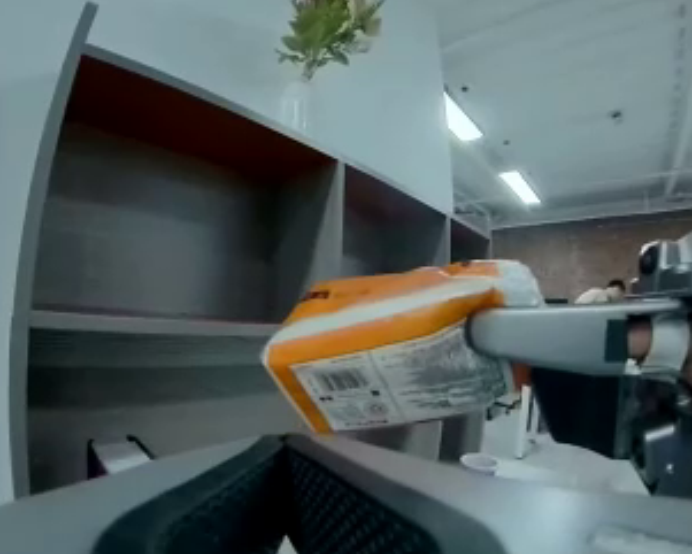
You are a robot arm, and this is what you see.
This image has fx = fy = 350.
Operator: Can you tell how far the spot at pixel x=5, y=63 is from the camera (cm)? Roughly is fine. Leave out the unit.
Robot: 22
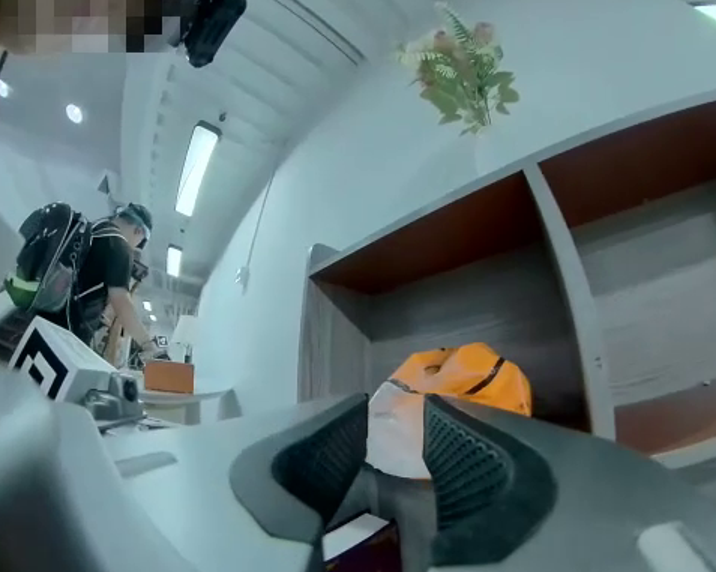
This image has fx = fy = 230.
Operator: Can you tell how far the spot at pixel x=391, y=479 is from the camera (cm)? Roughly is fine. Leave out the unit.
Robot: 28
